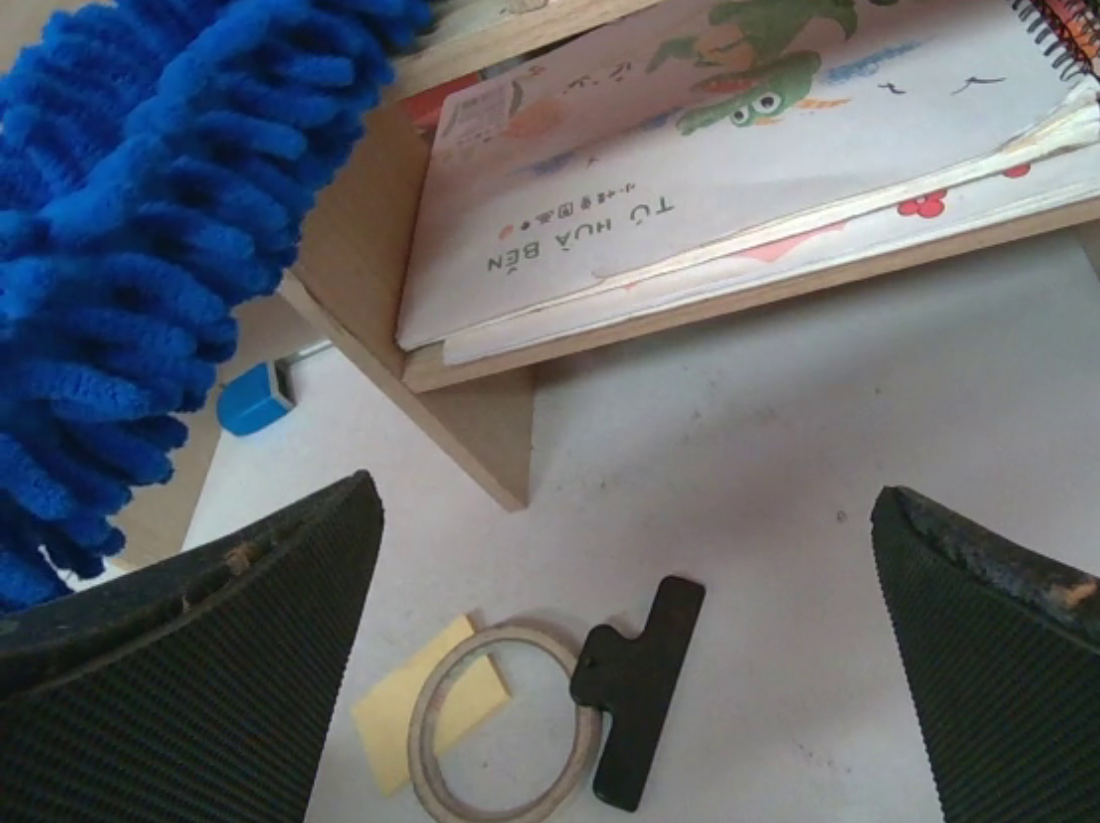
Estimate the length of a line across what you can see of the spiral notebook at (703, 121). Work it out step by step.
Real span ≈ 28.1 cm
Endpoints: (421, 210), (1052, 13)
Span in pixels = √((1052 − 421)² + (210 − 13)²) = 661 px
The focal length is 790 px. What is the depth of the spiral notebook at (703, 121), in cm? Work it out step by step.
Distance from the camera = focal length × real span ÷ span in pixels = 790 × 28.1 ÷ 661 = 33.6 cm
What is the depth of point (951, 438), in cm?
37.4
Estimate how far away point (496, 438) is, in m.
0.418
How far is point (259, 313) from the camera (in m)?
0.617
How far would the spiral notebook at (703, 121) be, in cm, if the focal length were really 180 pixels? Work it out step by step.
Distance from the camera = focal length × real span ÷ span in pixels = 180 × 28.1 ÷ 661 = 7.7 cm
